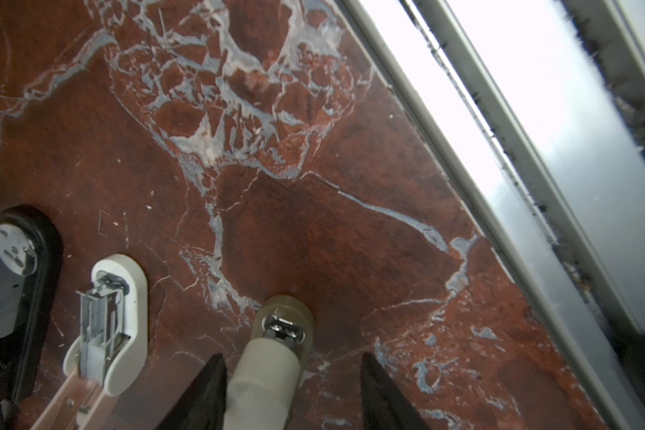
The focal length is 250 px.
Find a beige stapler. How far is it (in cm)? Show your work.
Pixel: (277, 350)
Opposite edges: (236, 366), (299, 386)
Span in pixels = sqrt((299 - 236)**2 + (386 - 366)**2) = 66 px
Real span ~ 2.3 cm
Depth = focal length * real span / span in pixels = 250 * 2.3 / 66 = 8.7 cm
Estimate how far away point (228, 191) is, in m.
0.108
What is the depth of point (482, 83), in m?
0.079
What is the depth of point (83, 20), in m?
0.102
